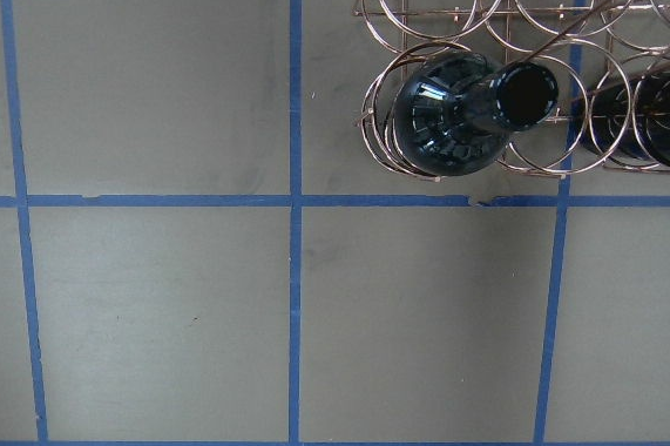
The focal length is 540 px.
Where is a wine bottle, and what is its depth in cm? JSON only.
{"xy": [460, 109], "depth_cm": 27.3}
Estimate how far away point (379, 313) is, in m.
0.503
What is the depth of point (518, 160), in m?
0.475
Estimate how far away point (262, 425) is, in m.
0.525
